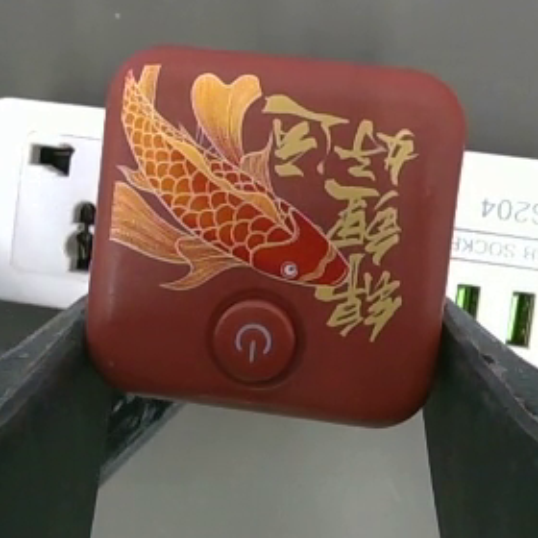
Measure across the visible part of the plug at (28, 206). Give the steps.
True span ≈ 4.8 cm
Edge pixels: (18, 299), (41, 103)
Span in pixels = √((41 - 18)² + (299 - 103)²) = 197 px
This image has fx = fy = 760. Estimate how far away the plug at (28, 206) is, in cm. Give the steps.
Depth = focal length × true span / span in pixels = 760 × 4.8 / 197 = 18.5 cm
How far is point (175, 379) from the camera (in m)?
0.119
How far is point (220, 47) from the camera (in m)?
0.210
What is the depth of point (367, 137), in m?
0.115
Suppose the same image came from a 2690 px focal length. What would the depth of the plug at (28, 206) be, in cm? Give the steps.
Depth = focal length × true span / span in pixels = 2690 × 4.8 / 197 = 65.5 cm
